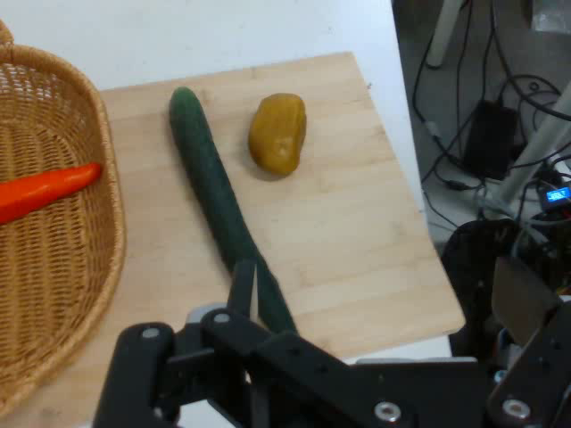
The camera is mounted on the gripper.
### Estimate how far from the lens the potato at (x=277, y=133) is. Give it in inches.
The z-distance from the camera to the potato at (x=277, y=133) is 21.3 in.

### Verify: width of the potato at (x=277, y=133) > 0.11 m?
No.

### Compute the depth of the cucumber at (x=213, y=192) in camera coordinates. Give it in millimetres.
The cucumber at (x=213, y=192) sits 521 mm from the camera.

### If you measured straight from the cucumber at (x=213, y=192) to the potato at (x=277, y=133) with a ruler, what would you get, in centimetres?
The vector from the cucumber at (x=213, y=192) to the potato at (x=277, y=133) has a length of 8.9 cm.

